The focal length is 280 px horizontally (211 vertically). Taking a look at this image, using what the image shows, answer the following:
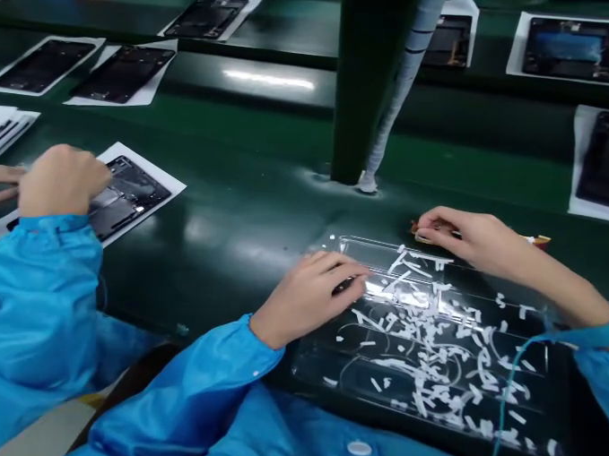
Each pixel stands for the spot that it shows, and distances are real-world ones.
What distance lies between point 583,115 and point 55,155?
80.5cm

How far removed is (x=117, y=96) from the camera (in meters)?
0.56

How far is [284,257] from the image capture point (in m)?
0.42

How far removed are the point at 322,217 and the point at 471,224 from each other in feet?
0.64

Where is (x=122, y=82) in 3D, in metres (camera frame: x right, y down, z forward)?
(-0.424, -0.443, 0.571)

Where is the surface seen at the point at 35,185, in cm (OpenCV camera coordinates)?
(-29.5, -6.1, 29.0)

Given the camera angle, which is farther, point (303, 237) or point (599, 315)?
point (303, 237)

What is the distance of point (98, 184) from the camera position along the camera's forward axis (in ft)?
1.11

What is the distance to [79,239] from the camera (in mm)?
308

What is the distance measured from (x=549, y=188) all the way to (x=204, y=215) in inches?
21.39

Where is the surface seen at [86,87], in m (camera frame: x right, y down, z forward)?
(-0.512, -0.434, 0.578)

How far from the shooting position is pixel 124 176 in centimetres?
47.9

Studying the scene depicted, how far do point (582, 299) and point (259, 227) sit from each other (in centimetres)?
36.7

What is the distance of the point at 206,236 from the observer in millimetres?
446

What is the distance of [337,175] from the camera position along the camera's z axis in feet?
1.35

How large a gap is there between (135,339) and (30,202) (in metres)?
0.43

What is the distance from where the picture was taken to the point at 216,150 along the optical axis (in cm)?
46.9

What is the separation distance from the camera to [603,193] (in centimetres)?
42.5

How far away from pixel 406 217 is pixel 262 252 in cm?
22.5
